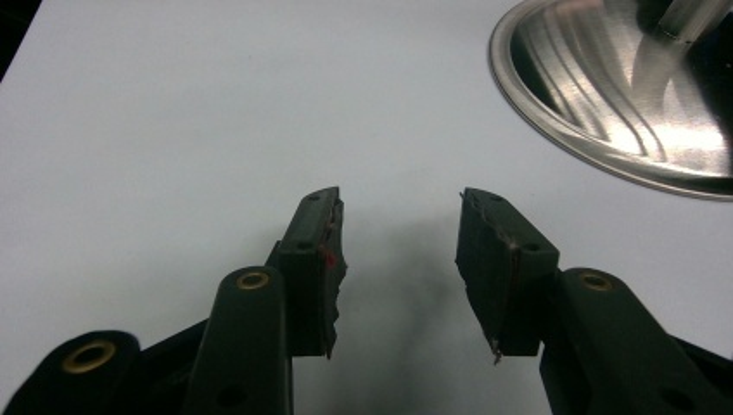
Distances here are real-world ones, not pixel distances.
From pixel (656, 199) to pixel (640, 139) it is 25mm.
The camera sees pixel (469, 253) at a depth of 85mm.
Of the two, pixel (517, 132) and pixel (412, 372), the one nearest the camera is pixel (412, 372).
Along the camera's viewing axis, pixel (396, 227) is 126mm out.
